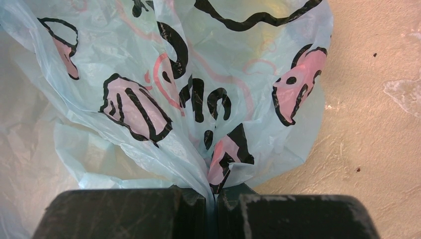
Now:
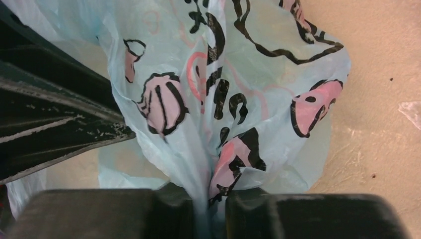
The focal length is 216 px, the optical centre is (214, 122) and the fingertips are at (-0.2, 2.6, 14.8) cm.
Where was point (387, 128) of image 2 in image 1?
[372, 114]
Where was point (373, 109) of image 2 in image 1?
[355, 92]
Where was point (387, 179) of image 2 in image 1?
[373, 171]
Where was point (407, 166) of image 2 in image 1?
[394, 155]
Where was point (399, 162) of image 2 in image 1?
[386, 152]
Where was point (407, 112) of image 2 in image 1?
[393, 93]
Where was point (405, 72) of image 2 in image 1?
[390, 46]
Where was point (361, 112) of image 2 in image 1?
[343, 96]
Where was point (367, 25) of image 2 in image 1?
out of view
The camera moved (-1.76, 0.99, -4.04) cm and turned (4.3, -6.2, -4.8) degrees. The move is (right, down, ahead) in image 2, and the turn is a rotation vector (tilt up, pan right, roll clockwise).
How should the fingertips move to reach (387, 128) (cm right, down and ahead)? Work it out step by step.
In image 1: (372, 114)
Lens distortion: small
With the camera's turn undone = (372, 114) rotated by (-4.3, 6.2, 4.8) degrees = (411, 146)
Parallax in x = 411 - 387 = 24 px
Pixels from centre = 411 - 214 = 197 px
Depth = (focal length * move right - pixels from centre * move ahead) / parallax = (216 * (-1.76) - 197 * (-4.04)) / 24 = (-380.16 - (-795.88)) / 24 = 415.72 / 24 = 17.3 cm
Right of the camera ~ 14.1 cm
Down from the camera ~ 0.5 cm
From the fingertips = (right, down, depth) - fingertips = (14.1, 0.5, 17.3) - (-0.2, 2.6, 14.8) = (14.3, -2.1, 2.5) cm
Is that point where the fingertips would close? no
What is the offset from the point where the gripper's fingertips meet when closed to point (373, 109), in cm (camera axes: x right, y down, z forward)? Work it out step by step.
In image 1: (355, 92)
Lens distortion: small
With the camera's turn undone = (355, 92) rotated by (-4.3, 6.2, 4.8) degrees = (392, 120)
Parallax in x = 392 - 373 = 19 px
Pixels from centre = 392 - 214 = 178 px
Depth = (focal length * move right - pixels from centre * move ahead) / parallax = (216 * (-1.76) - 178 * (-4.04)) / 19 = (-380.16 - (-719.12)) / 19 = 338.96 / 19 = 17.8 cm
Right of the camera = (x - centre x) * depth / focal length = (373 - 214) * 17.8 / 216 = 13.1 cm
Down from the camera = (y - centre y) * depth / focal length = (109 - 122) * 17.8 / 216 = -1.1 cm
From the fingertips = (right, down, depth) - fingertips = (13.1, -1.1, 17.8) - (-0.2, 2.6, 14.8) = (13.3, -3.7, 3.0) cm
Is that point where the fingertips would close? no
